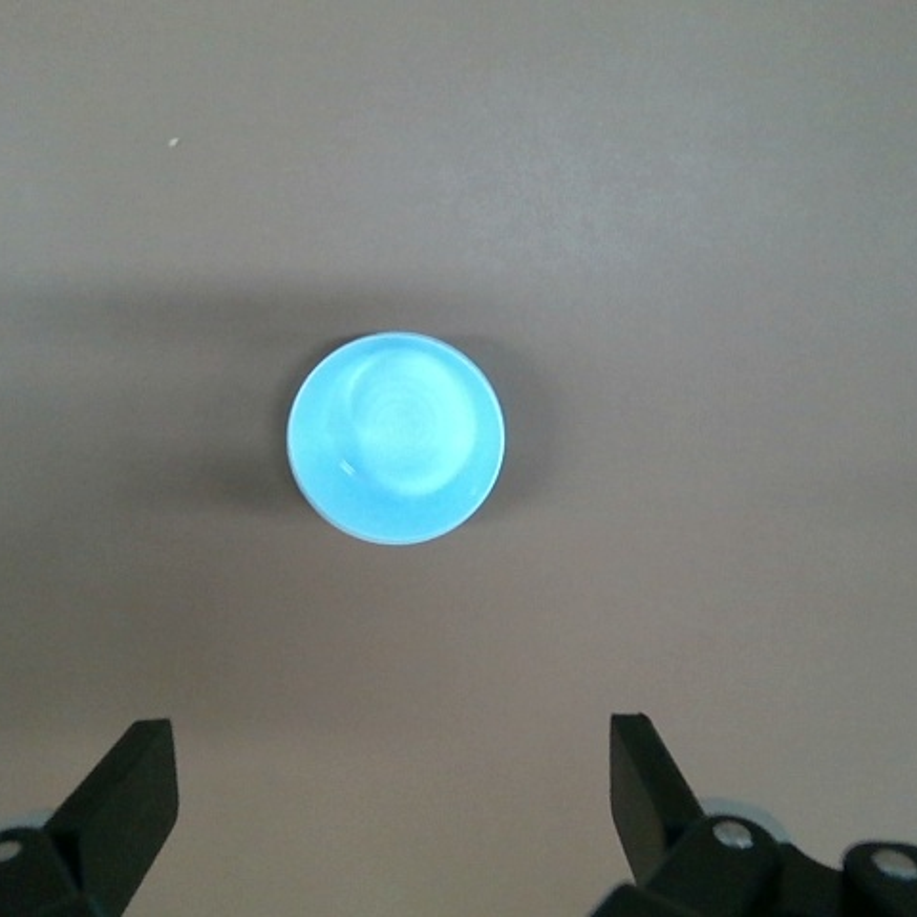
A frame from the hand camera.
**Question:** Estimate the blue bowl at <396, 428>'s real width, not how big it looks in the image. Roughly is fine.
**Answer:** 12 centimeters.

